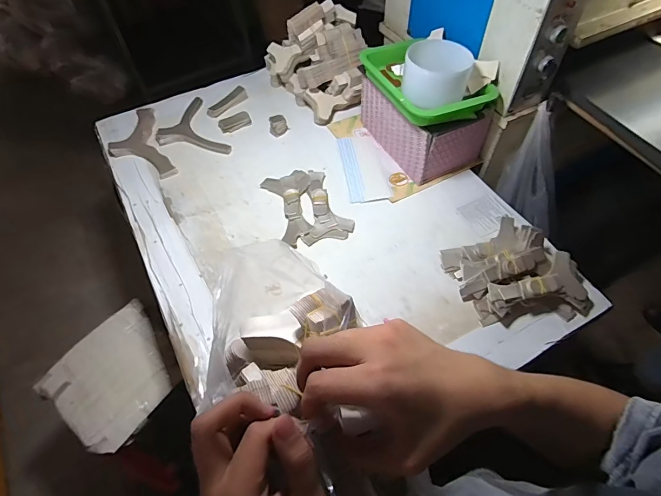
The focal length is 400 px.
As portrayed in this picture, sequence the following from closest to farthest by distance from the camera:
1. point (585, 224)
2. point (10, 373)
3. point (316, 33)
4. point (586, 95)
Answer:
point (586, 95), point (316, 33), point (10, 373), point (585, 224)

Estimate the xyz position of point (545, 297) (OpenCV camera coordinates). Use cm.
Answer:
(38.2, 8.9, 71.4)

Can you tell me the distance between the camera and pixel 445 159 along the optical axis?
2.845 ft

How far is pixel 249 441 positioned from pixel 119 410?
0.809 metres

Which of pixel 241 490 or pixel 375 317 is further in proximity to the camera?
pixel 375 317

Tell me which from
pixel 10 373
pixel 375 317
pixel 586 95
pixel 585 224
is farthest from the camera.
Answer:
pixel 585 224

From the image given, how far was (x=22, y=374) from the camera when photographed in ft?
4.871

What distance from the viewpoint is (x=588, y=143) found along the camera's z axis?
141.1 centimetres

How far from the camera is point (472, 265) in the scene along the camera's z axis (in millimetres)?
746

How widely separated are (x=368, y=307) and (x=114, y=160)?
69.9 cm

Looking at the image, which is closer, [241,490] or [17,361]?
[241,490]

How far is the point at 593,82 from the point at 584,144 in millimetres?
739

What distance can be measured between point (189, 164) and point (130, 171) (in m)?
0.133

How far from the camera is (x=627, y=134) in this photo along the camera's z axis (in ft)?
2.406

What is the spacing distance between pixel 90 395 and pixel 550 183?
45.73 inches

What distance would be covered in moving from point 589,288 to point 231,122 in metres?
0.877

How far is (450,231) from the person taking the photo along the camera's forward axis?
2.730ft

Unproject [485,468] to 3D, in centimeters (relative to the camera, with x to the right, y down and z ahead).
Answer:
(25.1, 35.6, 64.9)

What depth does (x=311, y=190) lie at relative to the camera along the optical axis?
87.1 cm

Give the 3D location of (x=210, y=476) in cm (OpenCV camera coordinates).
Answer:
(-7.6, 14.5, 25.6)

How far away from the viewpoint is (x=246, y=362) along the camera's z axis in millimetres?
415

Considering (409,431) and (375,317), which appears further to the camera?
(375,317)

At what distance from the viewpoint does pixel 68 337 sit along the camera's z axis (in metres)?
1.642
